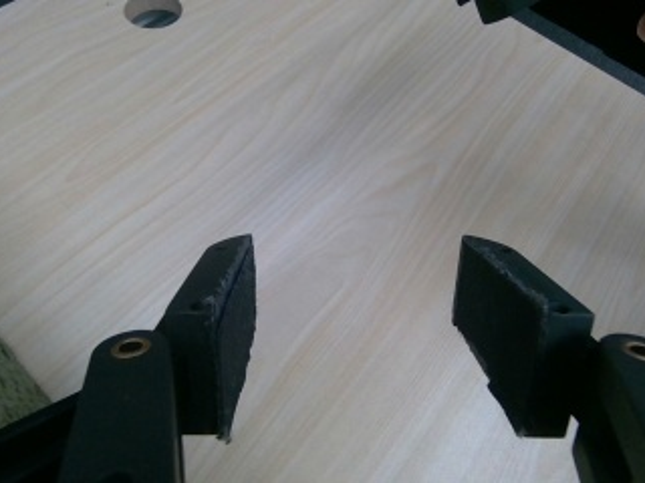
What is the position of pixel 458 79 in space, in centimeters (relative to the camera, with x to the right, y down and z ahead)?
(12.1, -14.5, 39.0)

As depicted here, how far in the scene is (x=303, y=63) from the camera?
0.376m

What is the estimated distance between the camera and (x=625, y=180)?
36.0 centimetres

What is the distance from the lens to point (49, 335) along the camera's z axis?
0.254 m

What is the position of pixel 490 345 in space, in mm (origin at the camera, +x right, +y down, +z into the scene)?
(33, 20, 85)

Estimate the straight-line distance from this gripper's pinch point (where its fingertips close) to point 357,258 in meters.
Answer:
0.187

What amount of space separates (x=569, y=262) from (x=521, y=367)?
0.284 m

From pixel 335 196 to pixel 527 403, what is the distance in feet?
0.837

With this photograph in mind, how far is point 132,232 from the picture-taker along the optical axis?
0.289m

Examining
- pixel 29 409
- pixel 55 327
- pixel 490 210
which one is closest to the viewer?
pixel 29 409

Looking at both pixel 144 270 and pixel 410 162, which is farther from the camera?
pixel 410 162

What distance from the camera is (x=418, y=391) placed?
10.43 inches

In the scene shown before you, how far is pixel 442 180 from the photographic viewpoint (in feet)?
1.110

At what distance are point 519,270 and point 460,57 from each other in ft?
1.238

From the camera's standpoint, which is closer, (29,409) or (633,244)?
(29,409)

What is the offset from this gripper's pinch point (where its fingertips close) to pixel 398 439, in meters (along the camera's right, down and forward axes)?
(0.035, 0.107, 0.138)

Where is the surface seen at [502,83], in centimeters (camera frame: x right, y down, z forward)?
(16.3, -14.3, 39.5)

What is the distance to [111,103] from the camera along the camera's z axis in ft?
1.096

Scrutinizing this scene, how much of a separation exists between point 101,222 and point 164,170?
5.6 centimetres

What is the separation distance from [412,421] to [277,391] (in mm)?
81

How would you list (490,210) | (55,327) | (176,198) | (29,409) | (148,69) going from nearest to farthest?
(29,409), (55,327), (176,198), (490,210), (148,69)

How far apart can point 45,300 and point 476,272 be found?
26.6cm

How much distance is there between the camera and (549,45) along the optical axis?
1.395ft

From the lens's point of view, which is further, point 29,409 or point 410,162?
point 410,162

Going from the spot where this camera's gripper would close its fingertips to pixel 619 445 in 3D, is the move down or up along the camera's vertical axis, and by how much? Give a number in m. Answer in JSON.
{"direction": "down", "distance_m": 0.019}

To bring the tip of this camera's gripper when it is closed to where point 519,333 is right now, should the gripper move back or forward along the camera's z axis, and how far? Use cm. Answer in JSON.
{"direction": "back", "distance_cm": 3.8}

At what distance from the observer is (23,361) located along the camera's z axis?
0.247 meters
